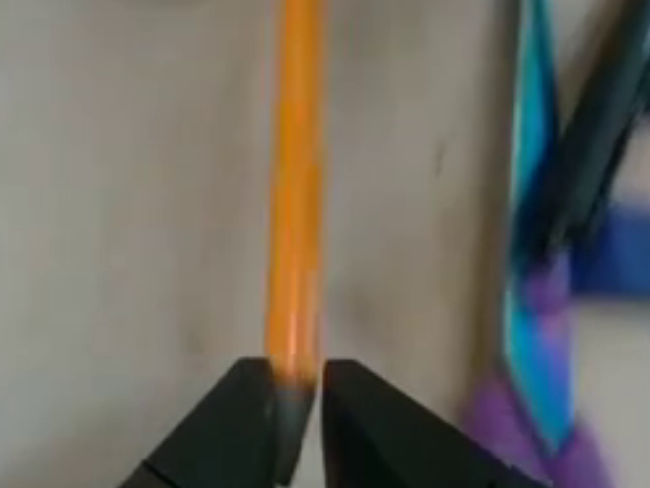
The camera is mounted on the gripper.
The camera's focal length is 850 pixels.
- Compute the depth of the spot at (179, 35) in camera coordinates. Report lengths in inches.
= 5.5
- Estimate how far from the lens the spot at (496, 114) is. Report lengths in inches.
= 6.9
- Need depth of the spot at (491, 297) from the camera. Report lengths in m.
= 0.160
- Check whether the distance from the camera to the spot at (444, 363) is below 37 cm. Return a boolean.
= true
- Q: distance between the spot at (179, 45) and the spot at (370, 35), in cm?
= 4.1
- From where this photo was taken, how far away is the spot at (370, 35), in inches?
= 6.4
